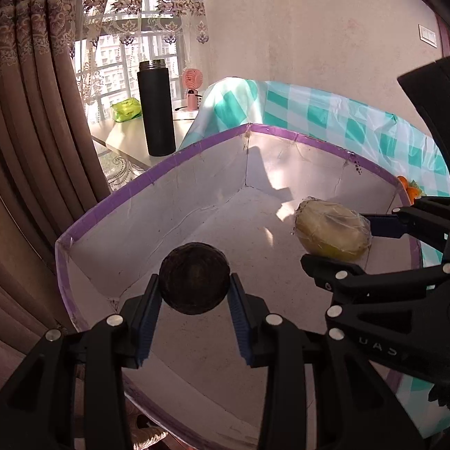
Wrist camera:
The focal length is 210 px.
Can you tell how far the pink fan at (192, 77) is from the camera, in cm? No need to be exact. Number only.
65
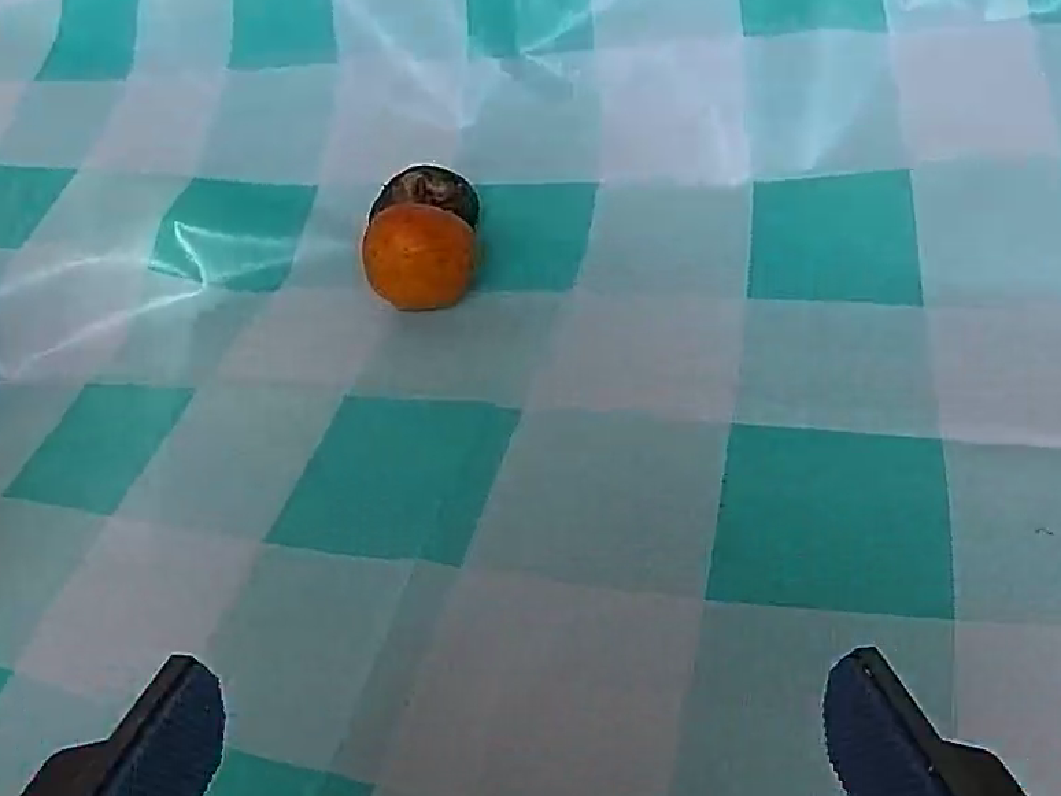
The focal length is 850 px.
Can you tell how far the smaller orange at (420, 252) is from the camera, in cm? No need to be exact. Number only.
26
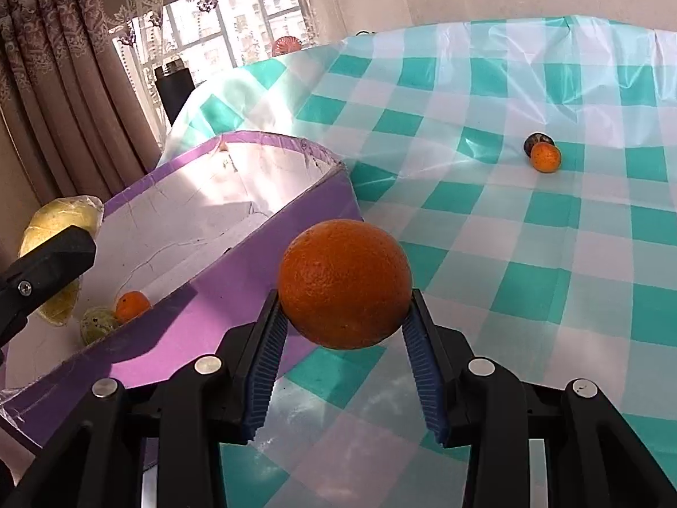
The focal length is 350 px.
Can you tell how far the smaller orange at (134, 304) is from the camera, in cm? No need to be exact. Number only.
32
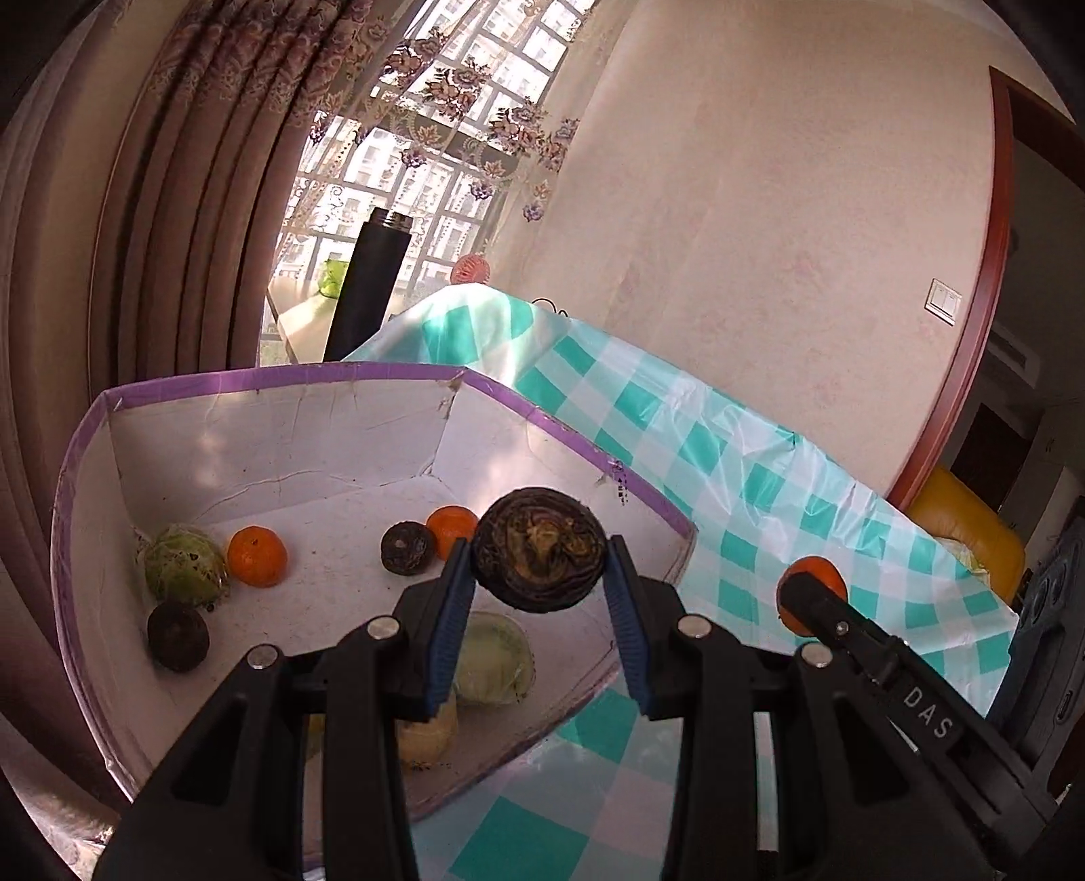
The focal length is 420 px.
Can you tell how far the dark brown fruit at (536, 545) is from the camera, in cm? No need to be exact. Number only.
11
